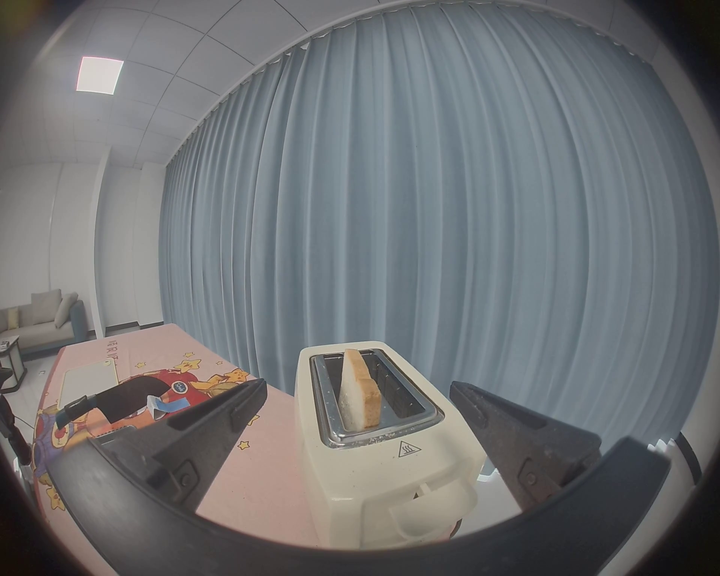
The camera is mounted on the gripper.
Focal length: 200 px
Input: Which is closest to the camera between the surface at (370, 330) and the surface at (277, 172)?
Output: The surface at (370, 330)
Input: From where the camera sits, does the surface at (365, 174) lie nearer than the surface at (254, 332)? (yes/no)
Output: Yes
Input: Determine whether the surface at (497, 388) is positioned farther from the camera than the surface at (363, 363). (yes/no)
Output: Yes
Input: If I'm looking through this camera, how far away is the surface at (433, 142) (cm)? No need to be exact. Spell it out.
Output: Sixty-three centimetres
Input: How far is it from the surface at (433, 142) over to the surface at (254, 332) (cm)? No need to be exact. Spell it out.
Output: One hundred thirty-five centimetres
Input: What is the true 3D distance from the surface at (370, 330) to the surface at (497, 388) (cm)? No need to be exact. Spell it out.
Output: Sixty centimetres
